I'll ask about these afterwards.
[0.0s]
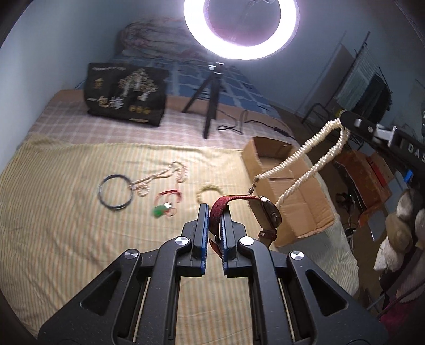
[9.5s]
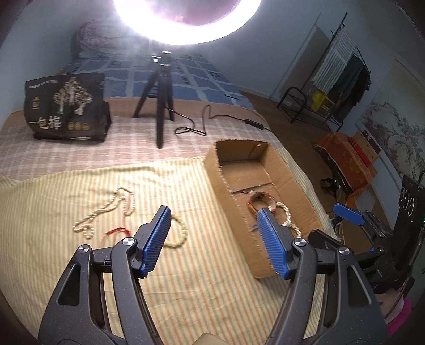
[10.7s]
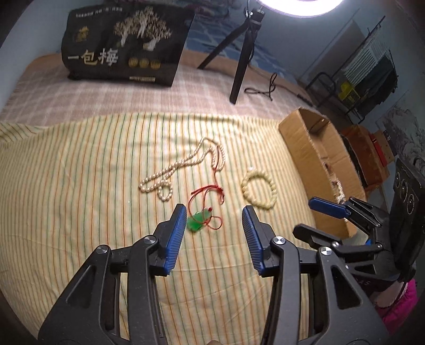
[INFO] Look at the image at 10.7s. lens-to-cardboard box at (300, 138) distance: 25.6 cm
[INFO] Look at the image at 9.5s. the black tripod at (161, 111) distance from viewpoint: 31.6 cm
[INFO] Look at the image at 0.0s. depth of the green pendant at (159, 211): 26.0 cm
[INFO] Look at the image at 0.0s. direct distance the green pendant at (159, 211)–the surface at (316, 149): 176.8 cm
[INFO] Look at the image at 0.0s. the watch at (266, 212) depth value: 12.2 cm
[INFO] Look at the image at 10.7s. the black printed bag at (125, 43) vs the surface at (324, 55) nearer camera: The black printed bag at (125, 43)
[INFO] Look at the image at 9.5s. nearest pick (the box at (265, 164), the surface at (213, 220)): The surface at (213, 220)
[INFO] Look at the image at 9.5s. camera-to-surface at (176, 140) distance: 37.3 cm
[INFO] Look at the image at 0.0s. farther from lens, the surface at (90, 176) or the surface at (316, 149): The surface at (316, 149)
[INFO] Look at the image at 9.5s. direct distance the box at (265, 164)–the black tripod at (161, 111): 27.5 cm
